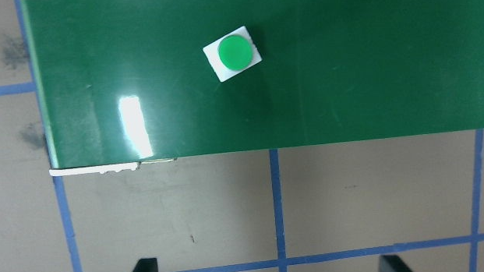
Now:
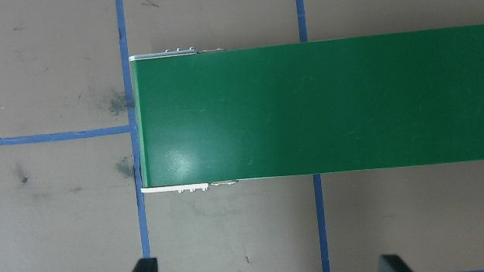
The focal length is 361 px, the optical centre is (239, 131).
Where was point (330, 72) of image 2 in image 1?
[295, 20]
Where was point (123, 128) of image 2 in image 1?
[25, 87]
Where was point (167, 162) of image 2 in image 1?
[83, 136]
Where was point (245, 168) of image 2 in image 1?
[186, 143]
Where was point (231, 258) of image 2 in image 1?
[173, 238]
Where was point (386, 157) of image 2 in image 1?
[356, 127]
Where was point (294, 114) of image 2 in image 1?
[247, 74]
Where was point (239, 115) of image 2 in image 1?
[176, 75]
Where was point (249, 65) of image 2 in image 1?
[187, 7]
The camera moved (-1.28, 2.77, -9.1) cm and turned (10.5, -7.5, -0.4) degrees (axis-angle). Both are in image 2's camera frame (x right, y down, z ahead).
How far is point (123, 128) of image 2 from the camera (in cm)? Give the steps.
In image 1: (25, 87)
Lens distortion: small
Without the rotation = (25, 87) rotated by (-10.5, 7.5, 0.4) degrees = (86, 153)
Parallax in x = 86 - 123 = -37 px
Pixels from centre = 86 - 239 = -153 px
Depth = (focal length * move right - pixels from centre * move ahead) / parallax = (361 * (-1.28) - (-153) * (-9.1)) / (-37) = (-462.08 - 1392.3) / (-37) = -1854.38 / (-37) = 50.1 cm
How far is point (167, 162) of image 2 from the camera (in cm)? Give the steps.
In image 1: (83, 136)
Lens distortion: small
Without the rotation = (83, 136) rotated by (-10.5, 7.5, 0.4) degrees = (134, 200)
Parallax in y = 200 - 162 = 38 px
Pixels from centre = 200 - 131 = 69 px
Depth = (focal length * move down - pixels from centre * move ahead) / parallax = (361 * 2.77 - 69 * (-9.1)) / 38 = (999.97 - (-627.9)) / 38 = 1627.87 / 38 = 42.8 cm
